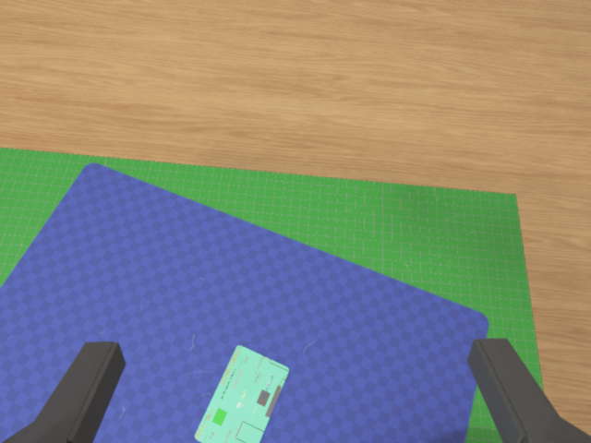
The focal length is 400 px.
measured depth of the point at (44, 128) ... 118.4 cm
distance camera to the card at (243, 400) ... 36.4 cm
estimated depth of the point at (354, 400) ... 36.9 cm
distant one of the point at (347, 3), the point at (266, 413) ... The point at (347, 3)
